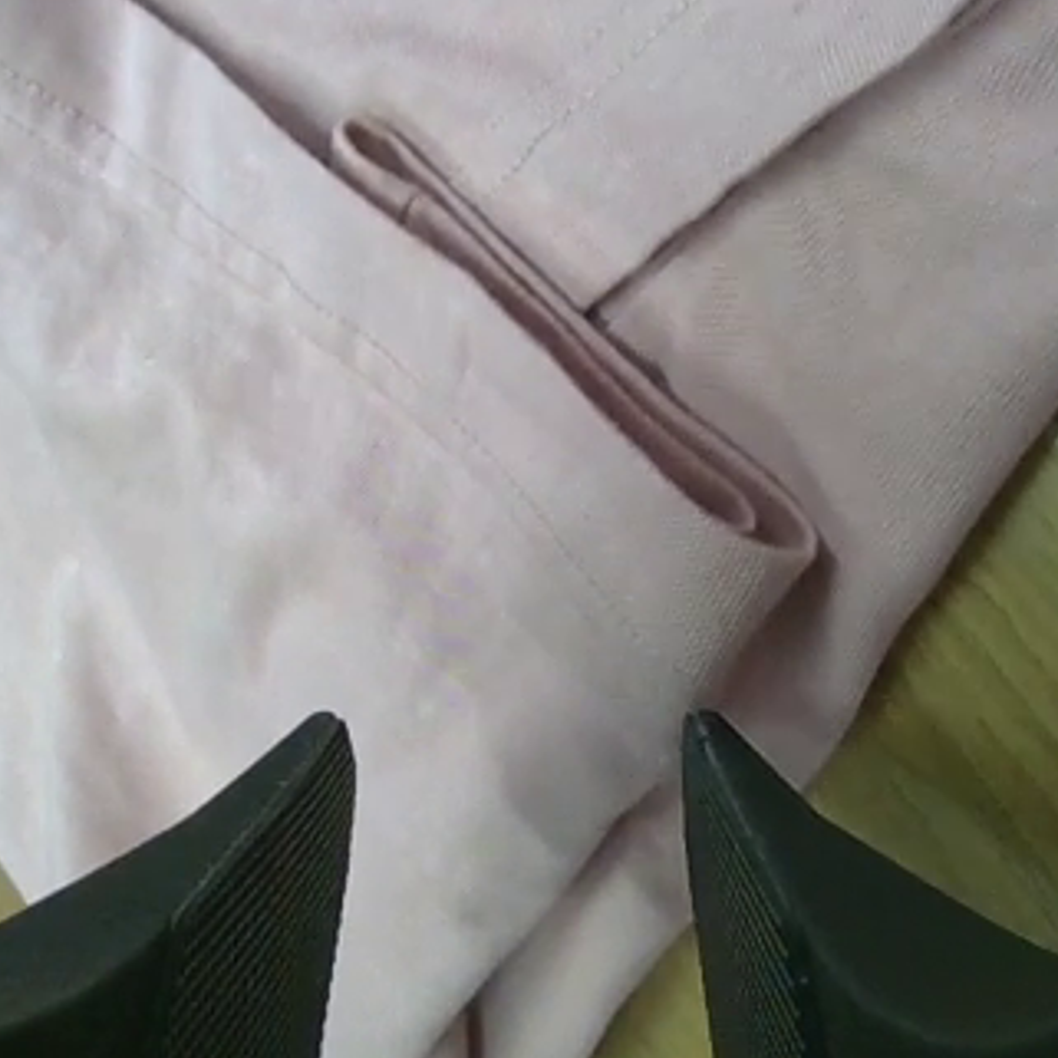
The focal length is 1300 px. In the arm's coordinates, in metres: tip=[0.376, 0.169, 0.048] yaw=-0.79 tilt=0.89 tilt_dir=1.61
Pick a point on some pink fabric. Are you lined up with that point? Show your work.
Pink fabric: pixel (463, 262)
Going straight down, the gripper lands at: (608, 699)
Error right in the image ≈ -0.026 m
Error up in the image ≈ 0.051 m
Image right, in the arm's axes = (cos(yaw), sin(yaw)) = (cos(-0.79), sin(-0.79)) = (0.704, -0.710)
Image up, in the arm's axes = (-sin(yaw), cos(yaw)) = (0.710, 0.704)
Move = error right × image right + error up × image up = -0.026 × (0.704, -0.710) + 0.051 × (0.710, 0.704) = (0.018, 0.054) m
New position = tip + move = (0.376, 0.169) + (0.018, 0.054) = (0.394, 0.223) m
Distance to move = √(0.018² + 0.054²) = 0.057 m
Lined up (within 0.02 m)? 0.057 ≥ 0.02, so no
